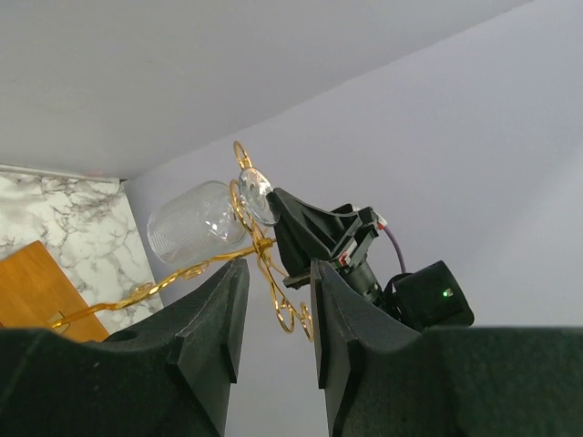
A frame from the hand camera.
the spot at pixel (x=204, y=261) depth estimate - 34.3 centimeters
farther object (the spot at pixel (x=363, y=56) | the spot at pixel (x=79, y=99)) - the spot at pixel (x=363, y=56)
the spot at pixel (x=497, y=128) camera range - 60.7 centimeters
more remote of the spot at pixel (x=4, y=237) and the spot at pixel (x=77, y=211) - the spot at pixel (x=77, y=211)
